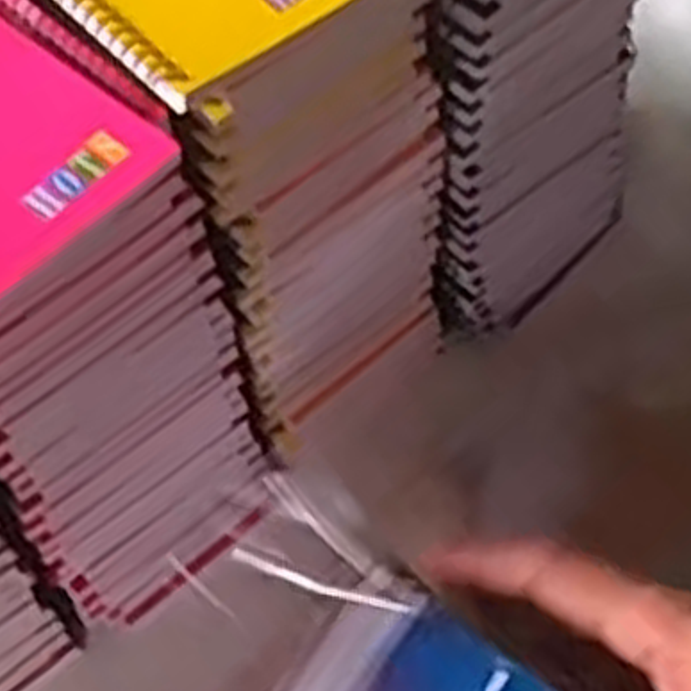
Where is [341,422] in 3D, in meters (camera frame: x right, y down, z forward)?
(-0.001, 0.032, 0.559)

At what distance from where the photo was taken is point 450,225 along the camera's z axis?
51.4cm

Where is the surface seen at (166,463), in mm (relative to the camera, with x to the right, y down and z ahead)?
(-64, 42, 490)

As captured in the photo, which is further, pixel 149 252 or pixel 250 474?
pixel 250 474

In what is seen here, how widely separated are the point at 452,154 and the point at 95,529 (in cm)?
18.7

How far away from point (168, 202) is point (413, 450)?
0.739 ft

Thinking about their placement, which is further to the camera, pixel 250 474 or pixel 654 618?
pixel 250 474

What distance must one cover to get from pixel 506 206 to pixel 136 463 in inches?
6.70

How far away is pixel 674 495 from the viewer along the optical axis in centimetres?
56.0

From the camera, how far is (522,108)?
1.569 ft

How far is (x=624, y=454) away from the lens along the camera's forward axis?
0.579 metres

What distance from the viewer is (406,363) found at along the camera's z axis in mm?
574

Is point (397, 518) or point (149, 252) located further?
point (397, 518)

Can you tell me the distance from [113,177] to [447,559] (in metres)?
0.151

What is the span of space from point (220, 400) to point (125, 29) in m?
0.156

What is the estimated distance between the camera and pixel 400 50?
42.6 centimetres

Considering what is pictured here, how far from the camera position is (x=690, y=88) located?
65.6 centimetres

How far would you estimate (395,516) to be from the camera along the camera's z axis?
58.3cm

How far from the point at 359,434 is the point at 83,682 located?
0.480 feet

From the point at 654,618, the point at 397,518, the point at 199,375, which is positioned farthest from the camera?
the point at 397,518

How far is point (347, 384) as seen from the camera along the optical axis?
55.4cm

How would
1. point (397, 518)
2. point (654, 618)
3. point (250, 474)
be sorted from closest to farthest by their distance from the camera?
1. point (654, 618)
2. point (250, 474)
3. point (397, 518)

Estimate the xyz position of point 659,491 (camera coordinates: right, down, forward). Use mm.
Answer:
(134, 62, 564)
